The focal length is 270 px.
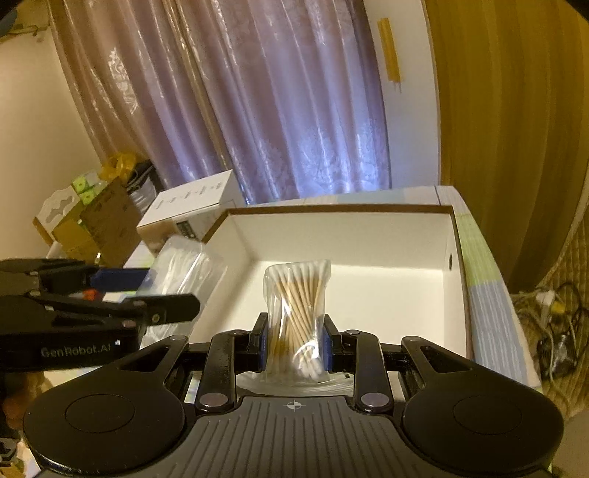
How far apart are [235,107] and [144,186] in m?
0.673

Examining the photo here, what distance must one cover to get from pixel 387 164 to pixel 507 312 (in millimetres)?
1226

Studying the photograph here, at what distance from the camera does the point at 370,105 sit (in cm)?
116.1

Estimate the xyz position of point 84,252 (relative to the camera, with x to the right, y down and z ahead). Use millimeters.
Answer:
(-961, -6, 999)

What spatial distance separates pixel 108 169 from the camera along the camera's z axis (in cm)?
128.7

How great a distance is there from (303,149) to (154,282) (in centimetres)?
135.8

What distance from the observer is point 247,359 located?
91 mm

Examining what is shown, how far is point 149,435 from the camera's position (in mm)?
41

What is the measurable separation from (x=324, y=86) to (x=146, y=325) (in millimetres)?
1331

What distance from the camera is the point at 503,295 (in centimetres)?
31.0

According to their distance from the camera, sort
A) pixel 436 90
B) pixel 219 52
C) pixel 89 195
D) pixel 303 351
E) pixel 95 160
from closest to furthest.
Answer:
pixel 303 351, pixel 436 90, pixel 219 52, pixel 89 195, pixel 95 160

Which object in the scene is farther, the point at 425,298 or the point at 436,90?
the point at 436,90

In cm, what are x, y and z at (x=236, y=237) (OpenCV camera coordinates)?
(-9.7, -2.8, 46.1)

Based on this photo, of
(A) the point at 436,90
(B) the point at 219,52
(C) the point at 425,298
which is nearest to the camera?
(C) the point at 425,298

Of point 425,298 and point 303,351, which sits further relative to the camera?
point 425,298

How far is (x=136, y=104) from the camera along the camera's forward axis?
125.0 cm

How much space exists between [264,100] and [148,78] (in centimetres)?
67.6

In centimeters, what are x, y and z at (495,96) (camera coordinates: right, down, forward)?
(40.9, -31.9, 37.4)

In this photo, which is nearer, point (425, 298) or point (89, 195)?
point (425, 298)

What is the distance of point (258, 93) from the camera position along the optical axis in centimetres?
120.8

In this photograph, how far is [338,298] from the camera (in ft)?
1.291

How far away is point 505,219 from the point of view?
559mm

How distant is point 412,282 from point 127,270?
0.360m
